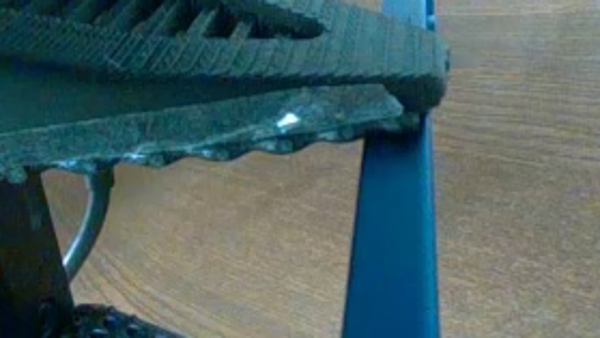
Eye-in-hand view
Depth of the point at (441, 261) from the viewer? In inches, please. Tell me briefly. The camera sees the point at (441, 261) at a depth of 14.3 inches.
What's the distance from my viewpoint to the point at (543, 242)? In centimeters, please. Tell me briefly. The distance between the lens and the point at (543, 242) is 32.8 centimeters.
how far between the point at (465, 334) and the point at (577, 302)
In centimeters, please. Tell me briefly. Measured in 3D, the distance from the point at (465, 334) to the point at (577, 302) is 5.6 centimeters.
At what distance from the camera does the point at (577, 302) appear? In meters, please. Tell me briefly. The point at (577, 302) lies at roughly 0.299 meters from the camera.
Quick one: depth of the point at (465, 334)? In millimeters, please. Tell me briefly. From the viewpoint of this photo, the point at (465, 334) is 330 millimeters away.
